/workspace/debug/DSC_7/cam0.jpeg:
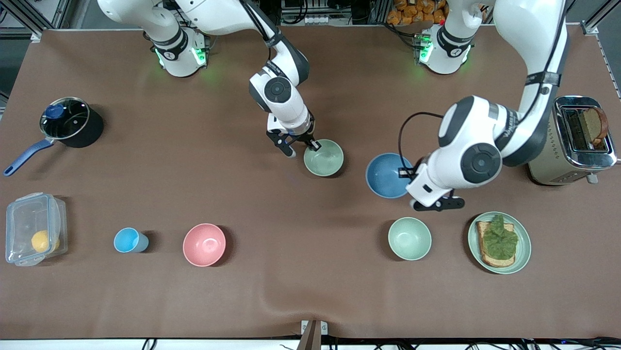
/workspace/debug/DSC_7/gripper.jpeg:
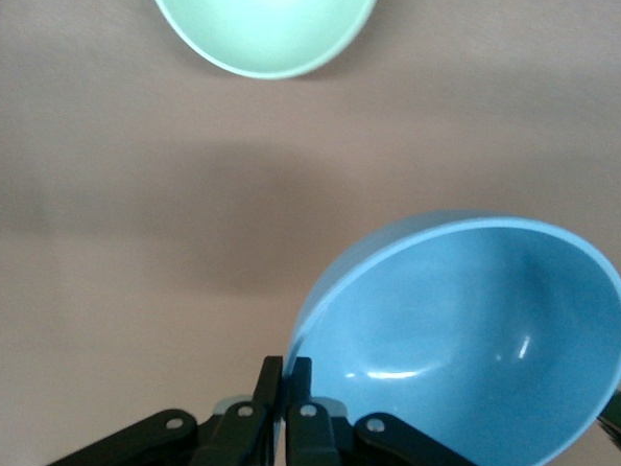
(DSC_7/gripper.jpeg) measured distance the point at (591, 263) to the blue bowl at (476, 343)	2.8 in
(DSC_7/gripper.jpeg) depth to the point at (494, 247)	6.6 in
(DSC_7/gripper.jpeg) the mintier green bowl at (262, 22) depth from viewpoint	10.8 in
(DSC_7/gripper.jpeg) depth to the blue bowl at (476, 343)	7.4 in
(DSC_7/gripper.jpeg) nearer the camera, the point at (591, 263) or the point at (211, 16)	the point at (591, 263)
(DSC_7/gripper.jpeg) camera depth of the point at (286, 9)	10.7 in
